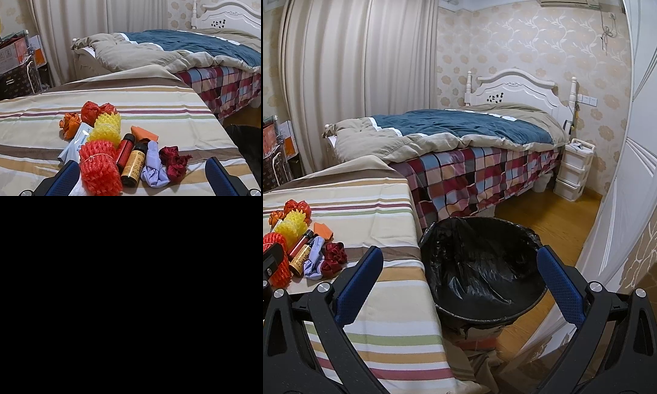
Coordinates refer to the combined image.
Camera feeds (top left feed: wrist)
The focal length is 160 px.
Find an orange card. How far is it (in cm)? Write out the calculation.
Position in the image: (144, 134)
Edges: (131, 131), (157, 140)
Size in the image = sqrt((157 - 131)^2 + (140 - 131)^2) = 28 px
Real size: about 4.8 cm
Distance from the camera = focal length * real size / size in the image = 160 * 4.8 / 28 = 27.4 cm
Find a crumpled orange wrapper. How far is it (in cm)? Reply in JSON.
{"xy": [70, 124], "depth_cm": 27.0}
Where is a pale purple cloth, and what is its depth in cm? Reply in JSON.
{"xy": [154, 166], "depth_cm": 20.9}
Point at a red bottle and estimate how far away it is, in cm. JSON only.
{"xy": [125, 151], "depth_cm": 23.5}
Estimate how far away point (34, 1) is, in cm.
116.3
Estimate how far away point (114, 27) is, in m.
1.92
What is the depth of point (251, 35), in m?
1.41
